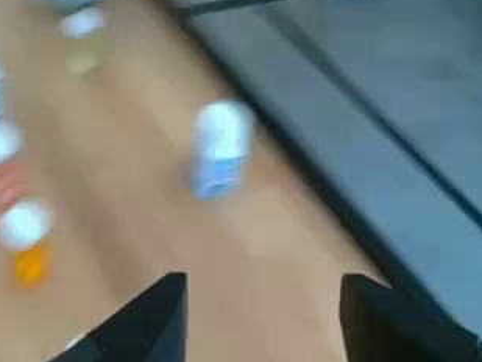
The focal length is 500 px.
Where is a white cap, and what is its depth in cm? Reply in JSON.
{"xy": [25, 220], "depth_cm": 31.2}
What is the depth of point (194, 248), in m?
0.456
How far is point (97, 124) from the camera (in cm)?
51.8
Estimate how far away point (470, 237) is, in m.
1.760
